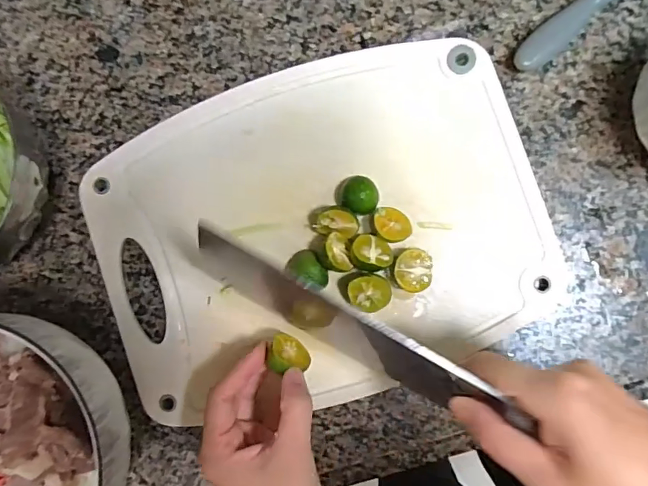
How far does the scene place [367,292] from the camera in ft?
1.152

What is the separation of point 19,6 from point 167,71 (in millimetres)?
142

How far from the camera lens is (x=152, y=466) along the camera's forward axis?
378mm

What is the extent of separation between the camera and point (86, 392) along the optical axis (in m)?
0.285

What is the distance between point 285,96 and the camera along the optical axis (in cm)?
37.5

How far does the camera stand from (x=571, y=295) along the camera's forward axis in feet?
1.208

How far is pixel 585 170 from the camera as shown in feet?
1.219

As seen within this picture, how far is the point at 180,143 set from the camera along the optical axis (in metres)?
0.376

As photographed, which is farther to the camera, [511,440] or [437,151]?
[437,151]

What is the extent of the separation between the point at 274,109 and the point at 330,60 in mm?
61

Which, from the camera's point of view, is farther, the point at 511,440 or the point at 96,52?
the point at 96,52

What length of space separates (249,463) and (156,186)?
0.221 m

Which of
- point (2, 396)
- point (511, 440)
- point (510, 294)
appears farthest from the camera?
point (510, 294)

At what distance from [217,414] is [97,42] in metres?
0.317

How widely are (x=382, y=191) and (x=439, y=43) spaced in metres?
0.125

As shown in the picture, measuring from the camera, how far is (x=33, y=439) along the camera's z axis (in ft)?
0.905

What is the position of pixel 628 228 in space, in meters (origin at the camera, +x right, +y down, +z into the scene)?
(0.234, -0.011, 0.371)

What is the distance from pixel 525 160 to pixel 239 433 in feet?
0.956

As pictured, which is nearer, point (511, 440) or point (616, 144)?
point (511, 440)

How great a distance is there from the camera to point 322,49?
1.257 feet

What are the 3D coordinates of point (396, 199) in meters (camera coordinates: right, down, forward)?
(0.056, -0.034, 0.370)

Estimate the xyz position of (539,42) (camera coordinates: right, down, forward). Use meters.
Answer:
(0.165, -0.153, 0.366)

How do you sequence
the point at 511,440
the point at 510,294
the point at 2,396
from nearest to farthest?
the point at 511,440, the point at 2,396, the point at 510,294
